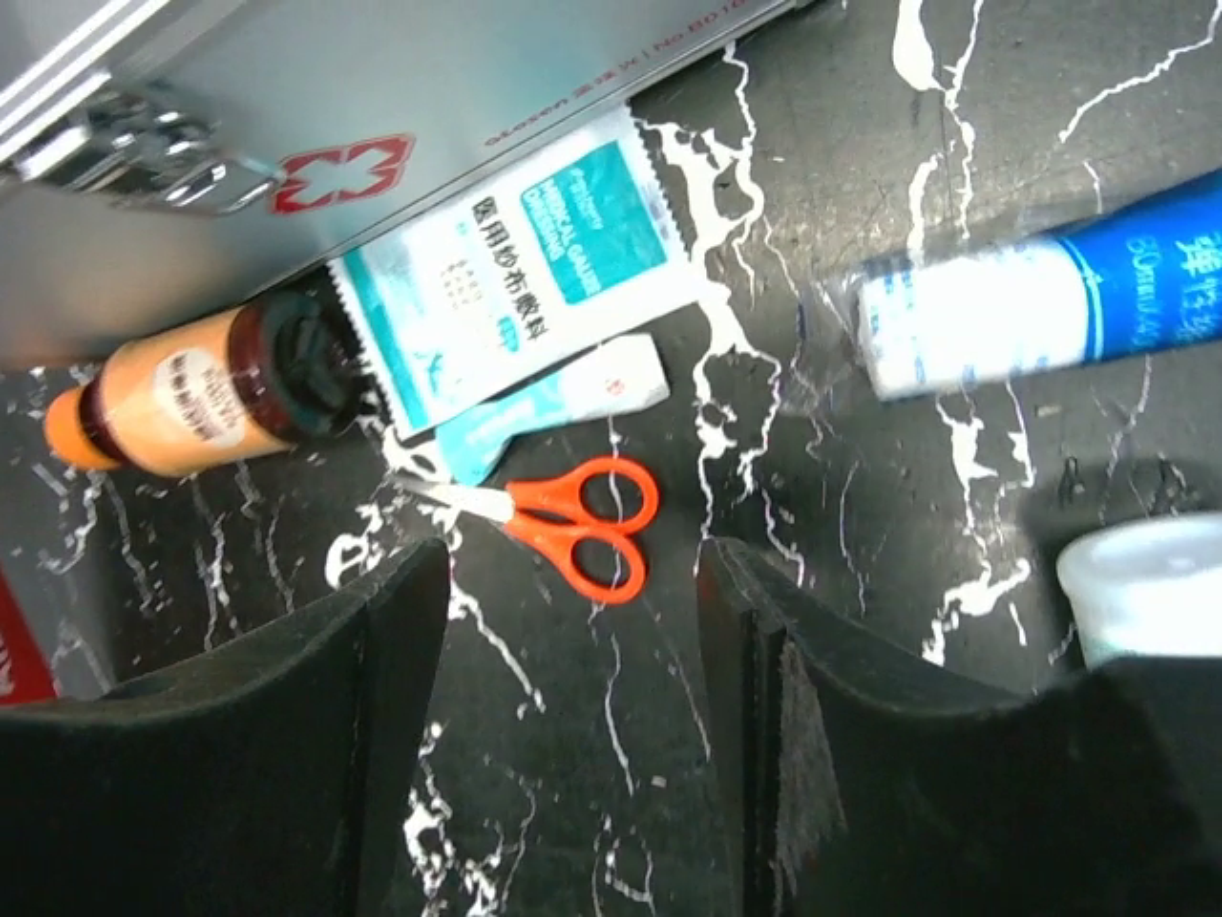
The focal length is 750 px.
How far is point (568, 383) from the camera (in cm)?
21.1
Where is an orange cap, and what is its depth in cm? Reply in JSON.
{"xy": [69, 444], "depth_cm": 23.7}
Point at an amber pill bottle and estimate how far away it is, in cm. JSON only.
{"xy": [252, 381], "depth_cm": 20.1}
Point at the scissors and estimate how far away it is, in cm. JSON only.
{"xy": [516, 505], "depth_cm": 23.0}
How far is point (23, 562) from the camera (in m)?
0.307
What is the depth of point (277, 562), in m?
0.267
